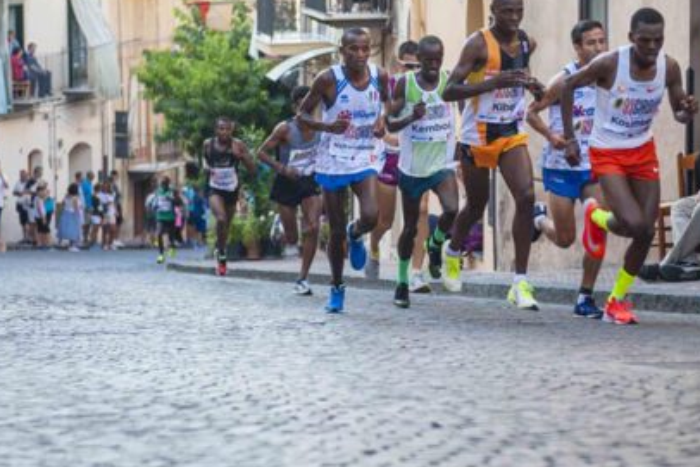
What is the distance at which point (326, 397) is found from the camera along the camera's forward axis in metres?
10.2

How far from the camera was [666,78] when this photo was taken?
14.0 meters

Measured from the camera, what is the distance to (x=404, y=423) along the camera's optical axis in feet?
30.7

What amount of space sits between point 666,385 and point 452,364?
1.34m

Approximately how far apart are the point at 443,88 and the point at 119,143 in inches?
1810

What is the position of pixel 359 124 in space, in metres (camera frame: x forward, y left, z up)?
(15.79, -0.06, 0.73)

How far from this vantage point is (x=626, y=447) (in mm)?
8626

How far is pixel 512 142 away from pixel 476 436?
6.38 meters

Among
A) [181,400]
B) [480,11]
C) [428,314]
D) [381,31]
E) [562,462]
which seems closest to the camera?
[562,462]

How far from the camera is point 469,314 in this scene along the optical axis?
588 inches

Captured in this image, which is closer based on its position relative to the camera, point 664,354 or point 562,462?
point 562,462

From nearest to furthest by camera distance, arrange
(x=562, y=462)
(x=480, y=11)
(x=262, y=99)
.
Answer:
(x=562, y=462), (x=480, y=11), (x=262, y=99)

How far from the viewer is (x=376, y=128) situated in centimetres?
1578

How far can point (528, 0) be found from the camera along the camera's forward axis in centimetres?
2511

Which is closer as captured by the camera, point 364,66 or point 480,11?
point 364,66

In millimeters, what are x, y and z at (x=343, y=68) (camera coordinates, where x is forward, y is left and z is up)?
(15931, 41, 1125)

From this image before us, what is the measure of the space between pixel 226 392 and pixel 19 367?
71.9 inches

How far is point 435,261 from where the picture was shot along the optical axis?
57.9 ft

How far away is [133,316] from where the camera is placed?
16.0 m

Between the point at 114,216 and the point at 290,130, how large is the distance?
1255 inches

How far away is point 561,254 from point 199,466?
50.6 ft

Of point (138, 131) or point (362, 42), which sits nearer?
point (362, 42)

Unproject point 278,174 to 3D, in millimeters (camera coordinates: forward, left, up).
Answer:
(21102, 643, 527)
